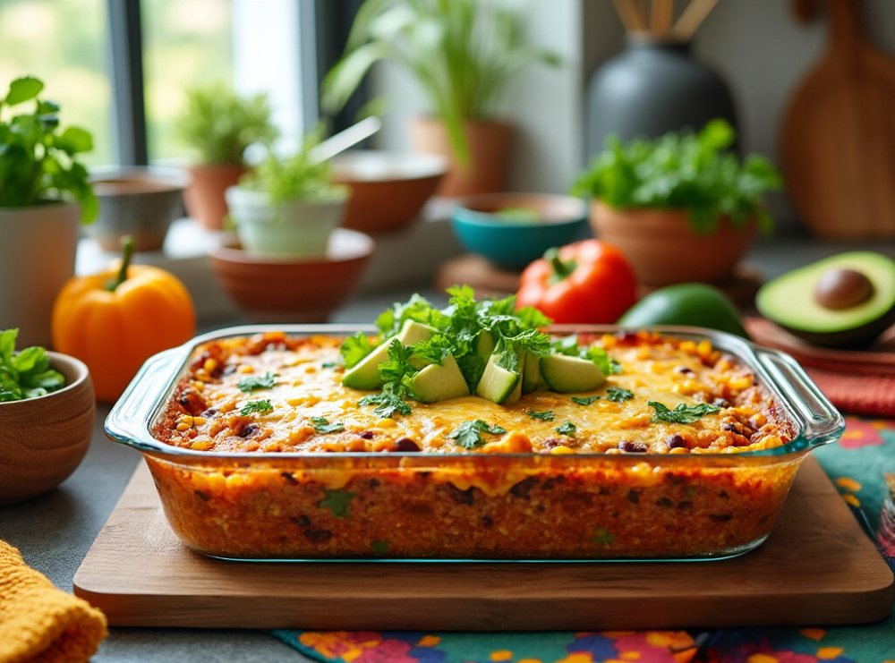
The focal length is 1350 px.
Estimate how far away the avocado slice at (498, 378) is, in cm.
74.7
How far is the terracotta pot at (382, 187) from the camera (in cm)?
128.3
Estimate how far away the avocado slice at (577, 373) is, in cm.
77.1
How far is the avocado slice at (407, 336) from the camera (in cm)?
77.2
